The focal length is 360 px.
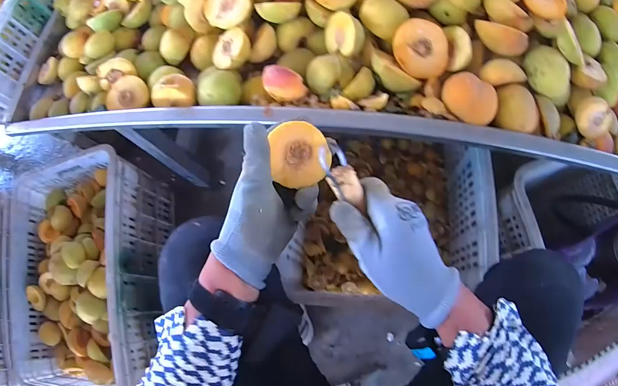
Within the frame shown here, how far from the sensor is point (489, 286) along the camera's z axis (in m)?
0.361

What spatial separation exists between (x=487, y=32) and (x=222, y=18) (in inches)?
13.34

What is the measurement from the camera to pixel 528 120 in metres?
0.363

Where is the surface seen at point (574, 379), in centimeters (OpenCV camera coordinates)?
(46.1, 29.3, 40.8)

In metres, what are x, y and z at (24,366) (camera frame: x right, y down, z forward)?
(-0.623, 0.376, 0.523)

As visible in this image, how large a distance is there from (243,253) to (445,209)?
1.856 ft

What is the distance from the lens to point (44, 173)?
0.655m

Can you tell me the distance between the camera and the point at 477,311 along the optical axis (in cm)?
26.0

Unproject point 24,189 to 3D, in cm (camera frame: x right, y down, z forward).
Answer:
(-69.1, -2.6, 66.4)

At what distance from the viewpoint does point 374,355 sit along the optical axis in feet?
2.271

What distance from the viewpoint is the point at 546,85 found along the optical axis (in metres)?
0.349

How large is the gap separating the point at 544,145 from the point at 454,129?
121 millimetres

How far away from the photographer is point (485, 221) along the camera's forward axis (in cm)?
50.9

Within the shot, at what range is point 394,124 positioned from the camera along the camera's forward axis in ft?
1.236

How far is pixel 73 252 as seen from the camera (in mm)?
587

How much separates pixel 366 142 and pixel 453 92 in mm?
443

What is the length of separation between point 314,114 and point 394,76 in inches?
4.04

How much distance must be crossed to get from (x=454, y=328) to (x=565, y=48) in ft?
1.166
